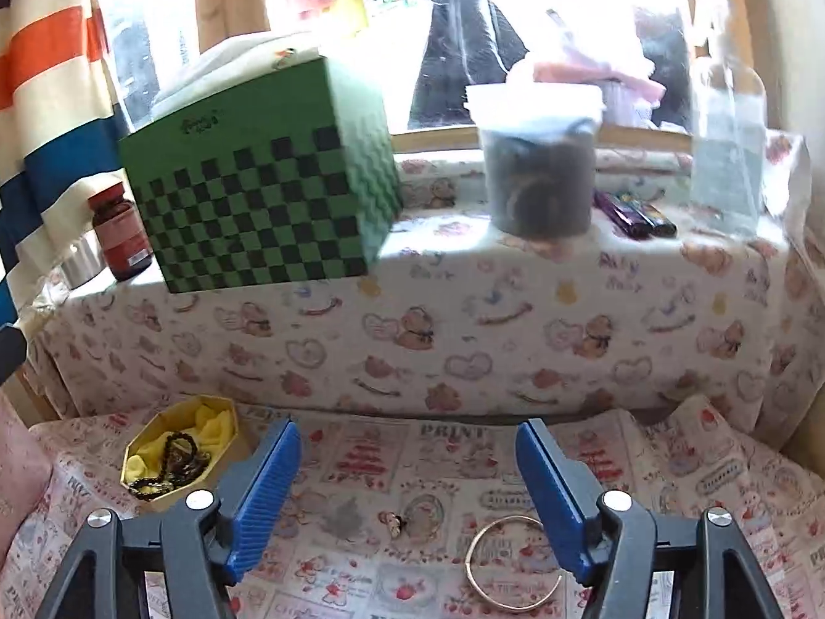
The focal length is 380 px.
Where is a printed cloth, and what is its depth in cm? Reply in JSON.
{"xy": [469, 319], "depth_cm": 26.4}
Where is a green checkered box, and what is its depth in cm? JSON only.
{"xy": [270, 180], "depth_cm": 20.0}
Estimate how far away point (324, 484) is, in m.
0.264
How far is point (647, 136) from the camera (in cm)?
29.5
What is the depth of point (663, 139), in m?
0.291
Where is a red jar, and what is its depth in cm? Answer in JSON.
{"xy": [116, 221], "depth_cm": 29.9}
